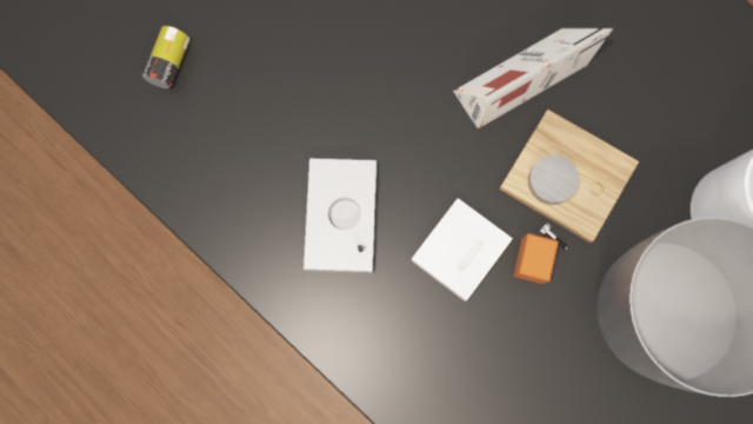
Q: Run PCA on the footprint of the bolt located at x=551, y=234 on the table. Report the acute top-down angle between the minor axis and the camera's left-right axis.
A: 43°
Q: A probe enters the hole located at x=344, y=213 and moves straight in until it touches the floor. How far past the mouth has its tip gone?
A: 0.6 in
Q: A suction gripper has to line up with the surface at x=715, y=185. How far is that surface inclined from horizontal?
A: 90°
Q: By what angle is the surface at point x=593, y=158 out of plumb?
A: 90°
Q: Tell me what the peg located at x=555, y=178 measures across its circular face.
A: 1.6 in
